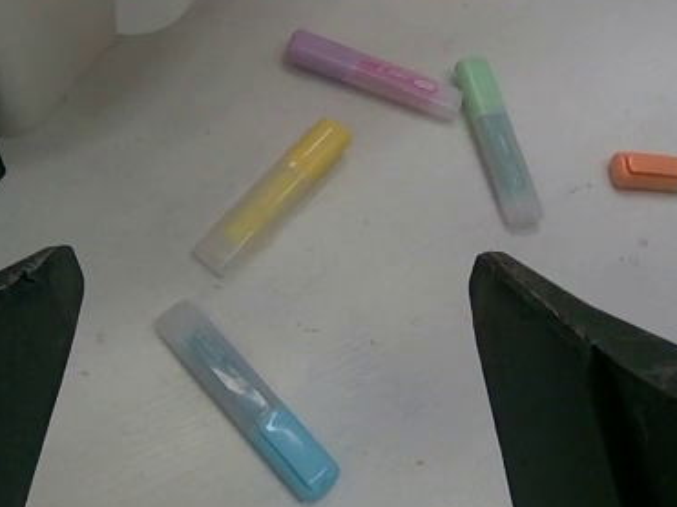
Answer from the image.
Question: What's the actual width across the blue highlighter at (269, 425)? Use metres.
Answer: The width across the blue highlighter at (269, 425) works out to 0.023 metres.

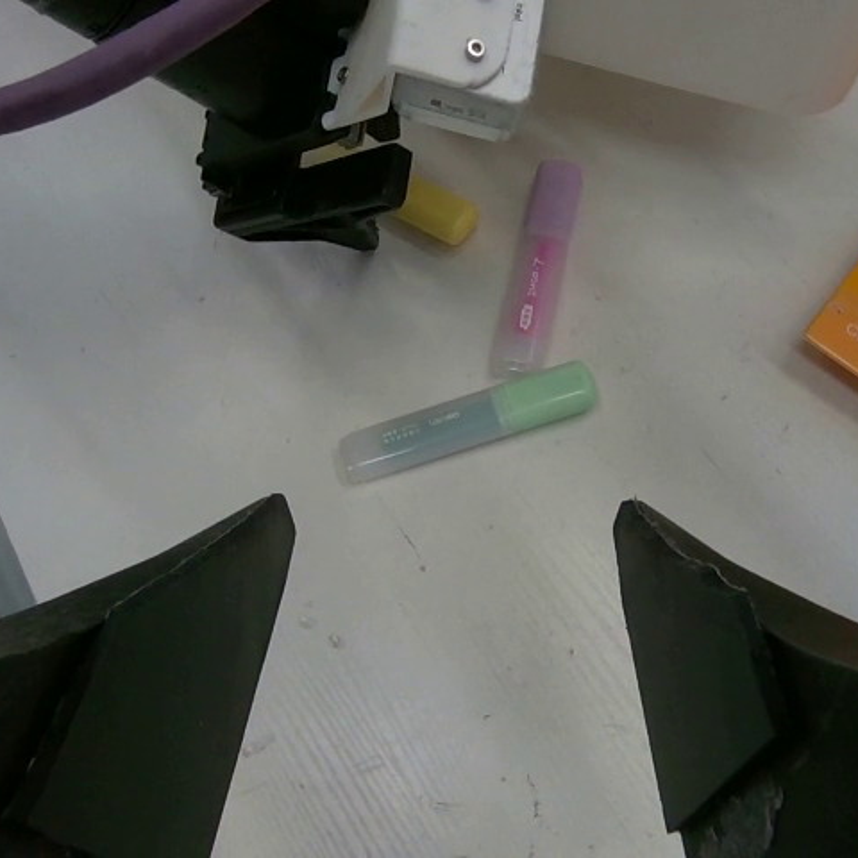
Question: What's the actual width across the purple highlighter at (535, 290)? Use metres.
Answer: The width across the purple highlighter at (535, 290) works out to 0.024 metres.

